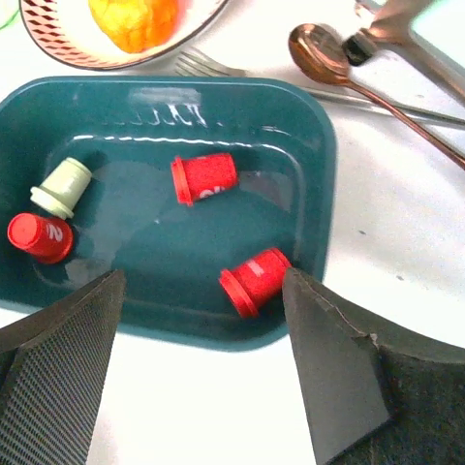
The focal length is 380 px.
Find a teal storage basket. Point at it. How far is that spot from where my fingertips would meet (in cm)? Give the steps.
Where the fingertips would meet: pixel (188, 281), depth ≈ 14.9 cm
Teal storage basket: pixel (298, 165), depth ≈ 27.4 cm
Forward = object depth - fingertip depth = 27.4 - 14.9 = 12.5 cm
Right of the fingertips ≈ 7.4 cm
Down from the fingertips ≈ -6.8 cm
Straight-line distance = √(forward² + right² + down²) = √(12.5² + 7.4² + (-6.8)²) = 16.0 cm
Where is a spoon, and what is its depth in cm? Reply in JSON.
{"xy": [326, 48], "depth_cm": 27.8}
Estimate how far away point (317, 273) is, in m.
0.199
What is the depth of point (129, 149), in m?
0.313
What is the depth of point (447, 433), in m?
0.053
